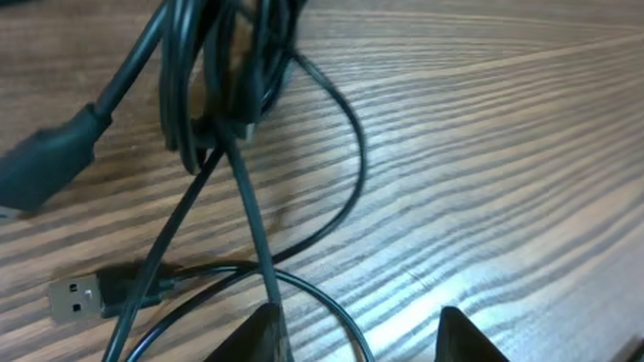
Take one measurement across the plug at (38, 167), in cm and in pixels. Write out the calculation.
Physical span ≈ 1.6 cm
Endpoints: (20, 143), (57, 191)
Span in the image = √((57 - 20)² + (191 - 143)²) = 61 px
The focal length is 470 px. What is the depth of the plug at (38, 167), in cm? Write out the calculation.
Distance from the camera = focal length · physical span / span in the image = 470 · 1.6 / 61 = 12.3 cm
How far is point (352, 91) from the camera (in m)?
0.207
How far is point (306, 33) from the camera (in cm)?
19.5
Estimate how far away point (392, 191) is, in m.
0.218
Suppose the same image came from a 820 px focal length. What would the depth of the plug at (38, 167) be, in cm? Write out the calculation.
Distance from the camera = focal length · physical span / span in the image = 820 · 1.6 / 61 = 21.5 cm
